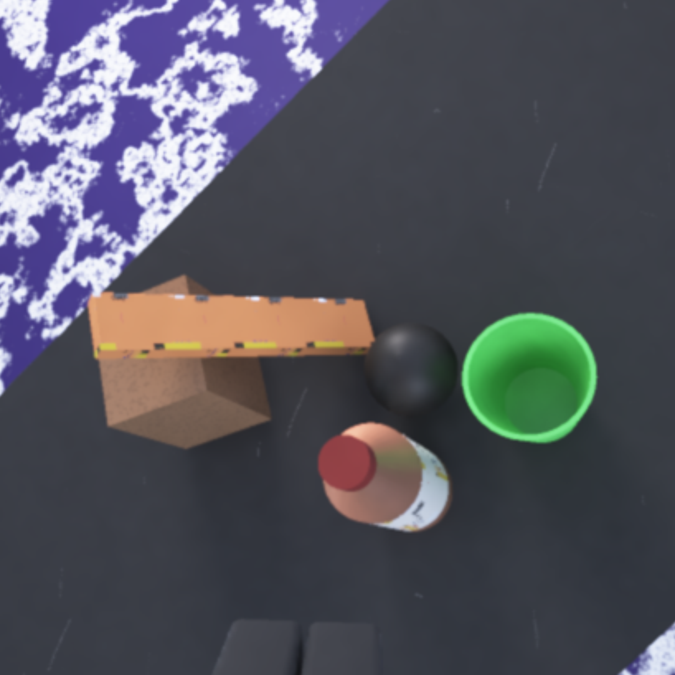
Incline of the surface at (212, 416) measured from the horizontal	90 deg
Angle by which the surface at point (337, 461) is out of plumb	90 deg
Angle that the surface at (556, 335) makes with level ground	81 deg
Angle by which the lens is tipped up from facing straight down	26 deg
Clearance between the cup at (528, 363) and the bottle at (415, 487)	42 millimeters
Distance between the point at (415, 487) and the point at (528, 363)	142 millimeters
